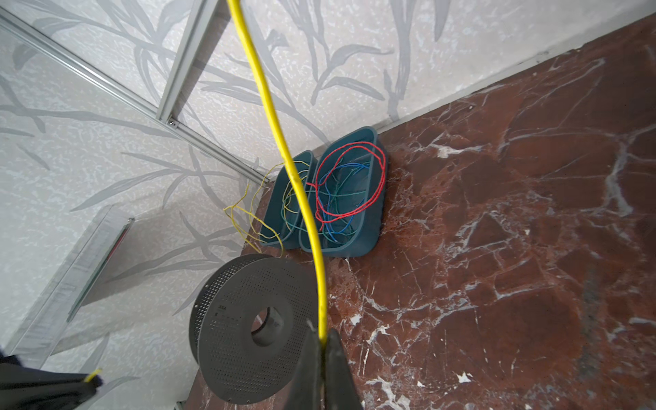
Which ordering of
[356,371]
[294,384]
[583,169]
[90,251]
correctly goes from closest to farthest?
[294,384]
[583,169]
[356,371]
[90,251]

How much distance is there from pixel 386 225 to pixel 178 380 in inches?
30.81

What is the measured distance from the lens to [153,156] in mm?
734

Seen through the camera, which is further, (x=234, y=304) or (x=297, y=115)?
(x=297, y=115)

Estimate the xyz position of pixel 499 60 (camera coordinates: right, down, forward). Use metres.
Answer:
(0.295, -0.223, 0.377)

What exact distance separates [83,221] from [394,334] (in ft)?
2.628

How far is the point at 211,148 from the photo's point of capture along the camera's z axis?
2.728ft

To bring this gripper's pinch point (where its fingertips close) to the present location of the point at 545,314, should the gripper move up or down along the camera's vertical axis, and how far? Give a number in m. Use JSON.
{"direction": "down", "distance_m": 0.048}

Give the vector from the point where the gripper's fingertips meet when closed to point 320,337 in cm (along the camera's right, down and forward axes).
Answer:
(0.1, -0.5, -0.8)

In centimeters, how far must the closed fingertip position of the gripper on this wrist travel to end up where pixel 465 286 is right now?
26.2

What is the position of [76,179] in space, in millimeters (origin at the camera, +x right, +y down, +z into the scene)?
(-647, -68, 615)

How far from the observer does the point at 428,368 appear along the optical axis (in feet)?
0.899

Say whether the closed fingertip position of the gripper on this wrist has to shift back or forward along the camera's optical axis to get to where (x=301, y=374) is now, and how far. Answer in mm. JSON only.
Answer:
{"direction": "back", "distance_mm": 25}

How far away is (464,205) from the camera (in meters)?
0.322

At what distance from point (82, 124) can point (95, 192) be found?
0.585 feet

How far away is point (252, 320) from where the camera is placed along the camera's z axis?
0.347 m

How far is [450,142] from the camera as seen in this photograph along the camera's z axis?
1.249 feet

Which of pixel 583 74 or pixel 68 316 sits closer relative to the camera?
pixel 583 74

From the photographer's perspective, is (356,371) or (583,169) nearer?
(583,169)

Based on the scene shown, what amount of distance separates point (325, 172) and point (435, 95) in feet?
0.874

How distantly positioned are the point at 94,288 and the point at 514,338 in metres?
0.887

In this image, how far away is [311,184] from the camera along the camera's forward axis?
0.522 meters

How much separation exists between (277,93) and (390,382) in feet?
1.885

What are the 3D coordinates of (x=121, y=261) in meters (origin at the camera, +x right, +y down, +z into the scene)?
(-0.562, 0.146, 0.656)

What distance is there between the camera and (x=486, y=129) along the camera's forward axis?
0.345 meters

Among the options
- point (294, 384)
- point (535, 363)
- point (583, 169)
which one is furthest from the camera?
point (583, 169)

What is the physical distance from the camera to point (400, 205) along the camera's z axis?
0.401 m
